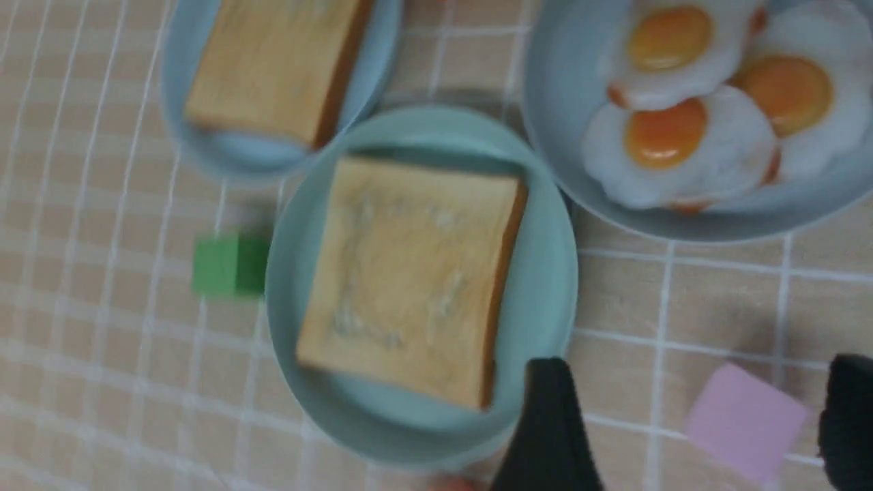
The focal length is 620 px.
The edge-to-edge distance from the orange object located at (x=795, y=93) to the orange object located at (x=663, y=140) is 0.7 in.
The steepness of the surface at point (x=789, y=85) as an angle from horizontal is 13°.
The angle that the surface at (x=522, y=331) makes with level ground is 3°.
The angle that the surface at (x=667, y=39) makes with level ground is 14°.
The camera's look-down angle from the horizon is 62°.
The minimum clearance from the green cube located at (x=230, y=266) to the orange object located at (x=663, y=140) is 8.4 in.
